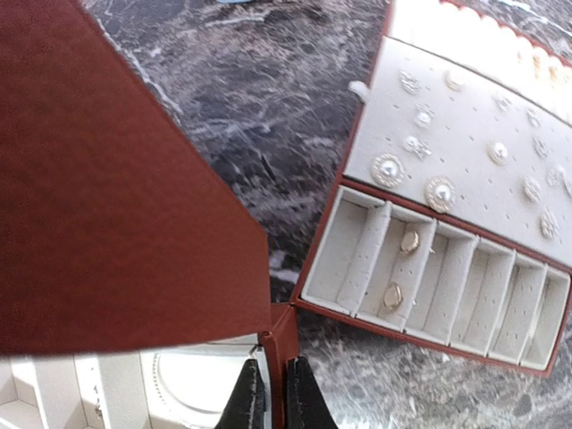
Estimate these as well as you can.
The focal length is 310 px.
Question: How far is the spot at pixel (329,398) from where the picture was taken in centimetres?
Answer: approximately 14.1 centimeters

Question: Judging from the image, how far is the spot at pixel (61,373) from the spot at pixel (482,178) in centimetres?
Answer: approximately 26.2 centimeters

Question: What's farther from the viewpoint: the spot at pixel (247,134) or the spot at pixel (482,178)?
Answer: the spot at pixel (247,134)

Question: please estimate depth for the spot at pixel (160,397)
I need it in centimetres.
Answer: approximately 14.2 centimeters

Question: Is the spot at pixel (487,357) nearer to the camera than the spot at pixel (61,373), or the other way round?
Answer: the spot at pixel (487,357)

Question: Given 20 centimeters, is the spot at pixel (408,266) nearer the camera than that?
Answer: yes

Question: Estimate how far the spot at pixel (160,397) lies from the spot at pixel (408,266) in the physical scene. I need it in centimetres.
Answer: approximately 14.8 centimeters

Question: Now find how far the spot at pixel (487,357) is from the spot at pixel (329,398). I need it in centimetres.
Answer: approximately 8.5 centimeters

